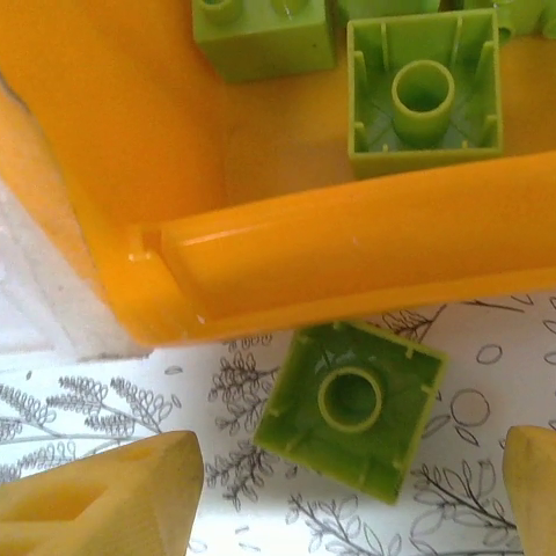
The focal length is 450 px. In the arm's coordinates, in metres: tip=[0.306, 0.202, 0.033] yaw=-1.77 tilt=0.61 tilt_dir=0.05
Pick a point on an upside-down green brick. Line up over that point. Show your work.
Upside-down green brick: at (352, 405)
Spot straight below the gripper: (353, 450)
Error right in the image ≈ -0.001 m
Error up in the image ≈ 0.008 m
Image right, in the arm's axes = (cos(yaw), sin(yaw)) = (cos(-1.77), sin(-1.77)) = (-0.198, -0.980)
Image up, in the arm's axes = (-sin(yaw), cos(yaw)) = (0.980, -0.198)
Move = error right · image right + error up · image up = -0.001 · (-0.198, -0.980) + 0.008 · (0.980, -0.198) = (0.008, -0.001) m
Target = tip + move = (0.306, 0.202) + (0.008, -0.001) = (0.314, 0.201) m
Distance to move = √(0.008² + (-0.001)²) = 0.008 m
Lined up before moving (within 0.02 m)? 0.008 < 0.02, so yes
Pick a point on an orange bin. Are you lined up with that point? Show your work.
Orange bin: at (437, 232)
Spot straight below the gripper: (353, 450)
Error right in the image ≈ 0.018 m
Error up in the image ≈ 0.039 m
Image right, in the arm's axes = (cos(yaw), sin(yaw)) = (cos(-1.77), sin(-1.77)) = (-0.198, -0.980)
Image up, in the arm's axes = (-sin(yaw), cos(yaw)) = (0.980, -0.198)
Move = error right · image right + error up · image up = 0.018 · (-0.198, -0.980) + 0.039 · (0.980, -0.198) = (0.035, -0.025) m
Target = tip + move = (0.306, 0.202) + (0.035, -0.025) = (0.341, 0.177) m
Distance to move = √(0.035² + (-0.025)²) = 0.043 m
Lined up (within 0.02 m)? 0.043 ≥ 0.02, so no
